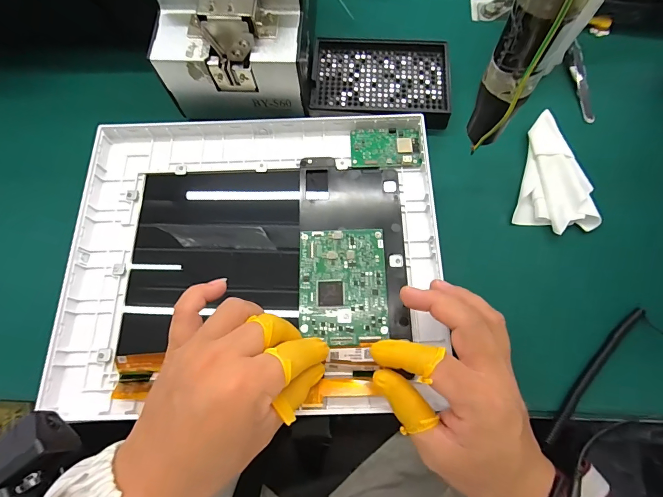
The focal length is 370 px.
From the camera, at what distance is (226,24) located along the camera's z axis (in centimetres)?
28.8

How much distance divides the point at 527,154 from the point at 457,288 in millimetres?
180

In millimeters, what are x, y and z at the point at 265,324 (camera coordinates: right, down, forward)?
(-40, 47, 227)

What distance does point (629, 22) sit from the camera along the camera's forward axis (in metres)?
0.39

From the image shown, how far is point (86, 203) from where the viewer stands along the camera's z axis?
322 mm

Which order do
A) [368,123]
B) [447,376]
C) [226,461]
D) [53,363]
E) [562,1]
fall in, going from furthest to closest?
[368,123], [53,363], [447,376], [226,461], [562,1]

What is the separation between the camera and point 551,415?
0.913ft

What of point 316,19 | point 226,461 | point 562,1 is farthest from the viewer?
point 316,19

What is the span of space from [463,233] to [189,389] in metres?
0.26

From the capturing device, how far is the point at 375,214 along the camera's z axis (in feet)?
1.05

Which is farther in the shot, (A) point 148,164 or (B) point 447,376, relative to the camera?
(A) point 148,164

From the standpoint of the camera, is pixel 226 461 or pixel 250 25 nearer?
pixel 226 461

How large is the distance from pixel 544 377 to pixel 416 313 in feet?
0.38

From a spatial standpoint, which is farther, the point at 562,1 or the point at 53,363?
the point at 53,363

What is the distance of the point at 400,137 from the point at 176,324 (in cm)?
24.8

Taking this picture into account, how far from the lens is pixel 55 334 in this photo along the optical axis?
11.20 inches

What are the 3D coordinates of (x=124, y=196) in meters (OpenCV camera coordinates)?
(-0.189, -0.048, 0.337)

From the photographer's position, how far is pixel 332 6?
40.4cm

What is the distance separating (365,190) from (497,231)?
0.13m

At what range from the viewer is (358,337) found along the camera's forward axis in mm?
279

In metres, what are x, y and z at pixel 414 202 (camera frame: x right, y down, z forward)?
(0.075, -0.041, 0.324)

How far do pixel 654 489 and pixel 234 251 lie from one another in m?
1.10

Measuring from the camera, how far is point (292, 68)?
0.995ft
